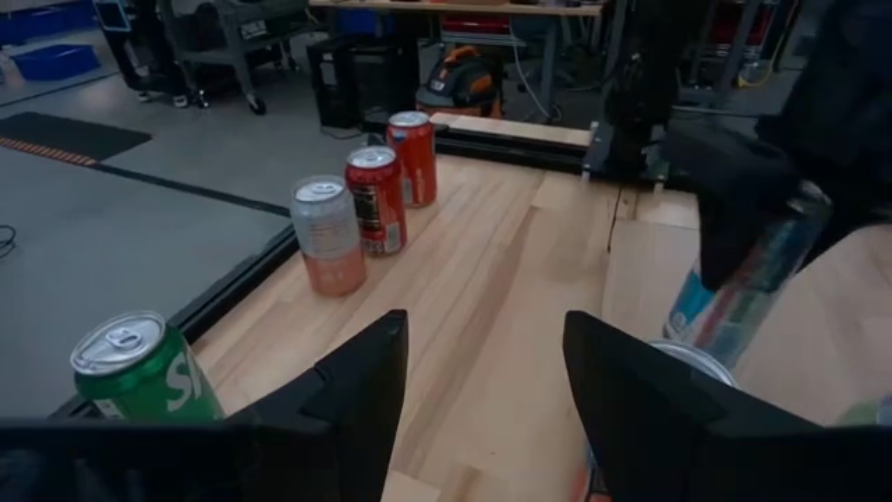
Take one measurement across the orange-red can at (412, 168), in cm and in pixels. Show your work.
Physical span ≈ 12.7 cm
Endpoints: (409, 111), (414, 205)
Span in the image = √((414 - 409)² + (205 - 111)²) = 94 px
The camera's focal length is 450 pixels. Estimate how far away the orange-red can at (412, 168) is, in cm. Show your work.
Depth = focal length · physical span / span in the image = 450 · 12.7 / 94 = 60.8 cm
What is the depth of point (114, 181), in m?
2.552
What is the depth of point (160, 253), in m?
1.995
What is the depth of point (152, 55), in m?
3.352
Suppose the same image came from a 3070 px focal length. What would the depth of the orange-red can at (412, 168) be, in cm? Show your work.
Depth = focal length · physical span / span in the image = 3070 · 12.7 / 94 = 414.8 cm
